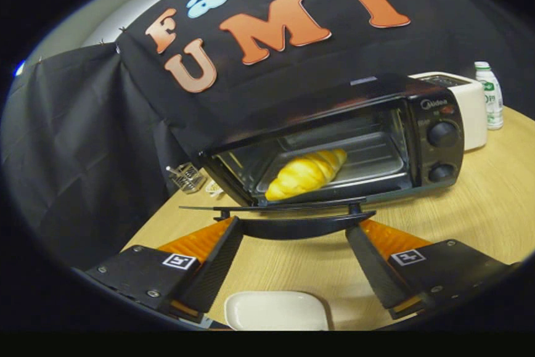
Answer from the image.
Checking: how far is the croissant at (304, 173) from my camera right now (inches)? 11.2 in.
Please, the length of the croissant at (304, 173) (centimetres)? 13.5 cm.
